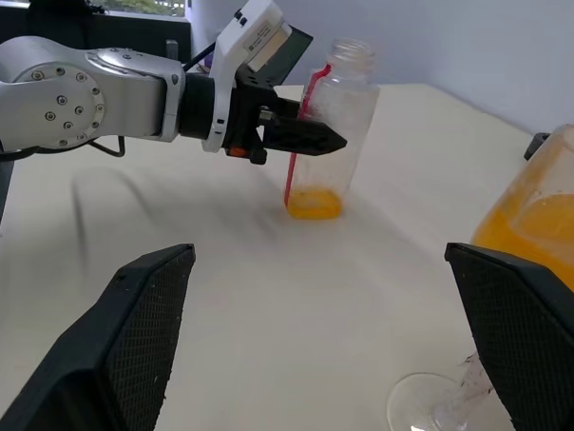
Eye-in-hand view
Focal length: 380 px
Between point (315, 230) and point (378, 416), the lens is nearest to point (378, 416).
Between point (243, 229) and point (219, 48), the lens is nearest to point (219, 48).
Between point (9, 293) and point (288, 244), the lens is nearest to point (9, 293).
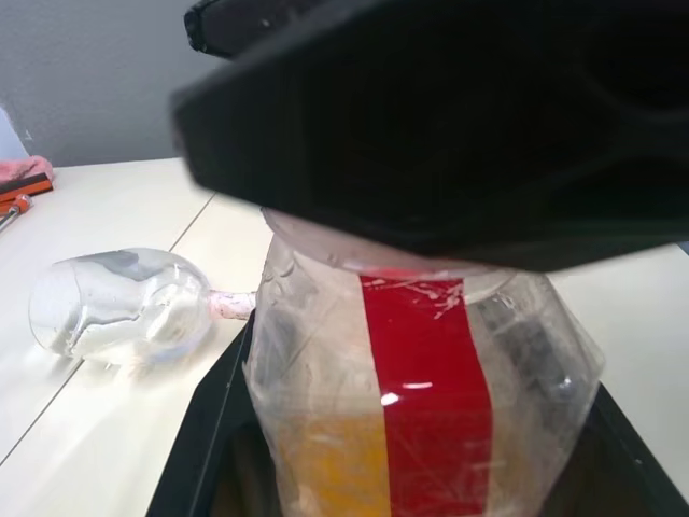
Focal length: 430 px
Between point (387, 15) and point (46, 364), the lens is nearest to point (387, 15).
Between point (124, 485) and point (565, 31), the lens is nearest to point (565, 31).
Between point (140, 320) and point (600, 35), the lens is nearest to point (600, 35).
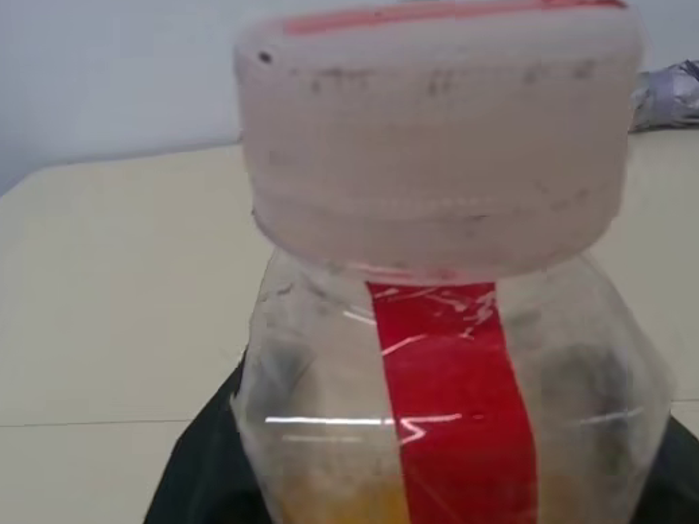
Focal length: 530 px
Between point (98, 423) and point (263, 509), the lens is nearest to point (263, 509).
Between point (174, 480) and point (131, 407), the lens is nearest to point (174, 480).
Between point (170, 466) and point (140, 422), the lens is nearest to point (170, 466).
